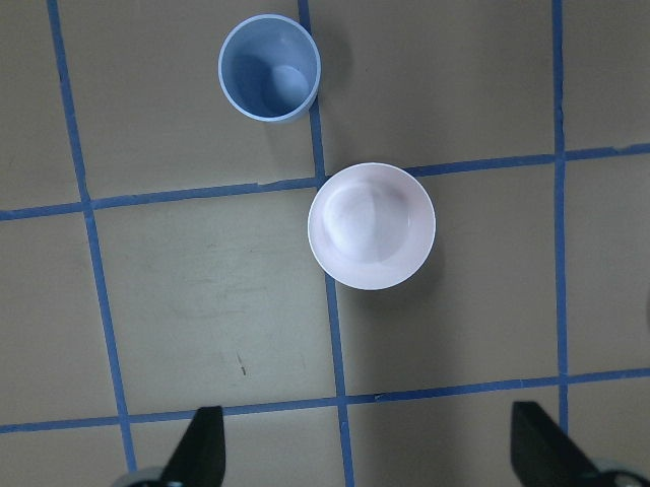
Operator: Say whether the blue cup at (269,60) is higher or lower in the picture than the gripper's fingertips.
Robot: The blue cup at (269,60) is higher in the picture.
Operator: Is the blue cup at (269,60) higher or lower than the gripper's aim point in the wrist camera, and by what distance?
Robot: Seen from the wrist camera, the blue cup at (269,60) sits off the gripper axis vertically, at 20.2 cm up.
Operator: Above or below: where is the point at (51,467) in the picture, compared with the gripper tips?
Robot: The point at (51,467) appears below the gripper tips in the picture.
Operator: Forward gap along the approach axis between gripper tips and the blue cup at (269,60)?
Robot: The remaining forward travel before the fingers are even with the blue cup at (269,60) is 30.9 cm.
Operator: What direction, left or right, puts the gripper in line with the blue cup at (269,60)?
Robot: To center on the blue cup at (269,60), the arm must translate left.
